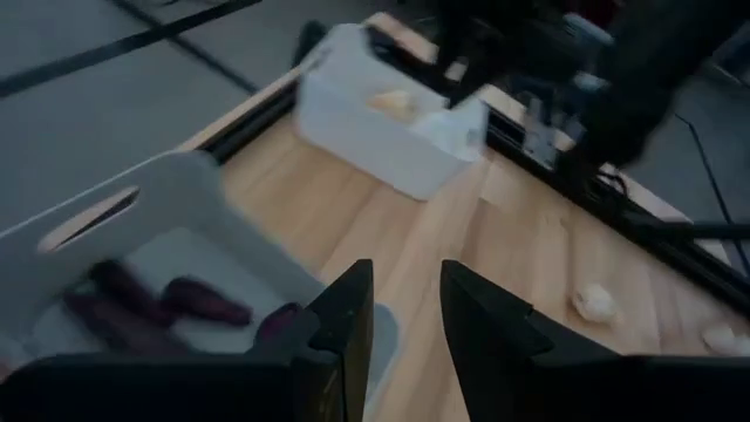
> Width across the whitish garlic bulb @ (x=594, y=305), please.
0.051 m.
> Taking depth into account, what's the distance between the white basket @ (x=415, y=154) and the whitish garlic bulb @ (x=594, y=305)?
0.259 m.
